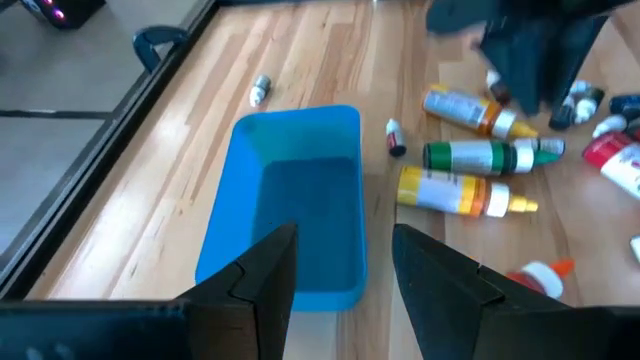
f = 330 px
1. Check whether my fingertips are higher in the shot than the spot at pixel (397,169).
No
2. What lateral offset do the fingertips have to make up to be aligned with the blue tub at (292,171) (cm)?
Left 4.4 cm
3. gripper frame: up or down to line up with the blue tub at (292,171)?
Down
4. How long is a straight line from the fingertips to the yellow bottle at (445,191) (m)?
0.200 m
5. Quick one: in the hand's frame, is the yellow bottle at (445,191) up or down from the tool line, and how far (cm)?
Down 4.9 cm
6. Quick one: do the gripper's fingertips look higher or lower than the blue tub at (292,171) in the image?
Lower
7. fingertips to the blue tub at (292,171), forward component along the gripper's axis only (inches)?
9.8 in
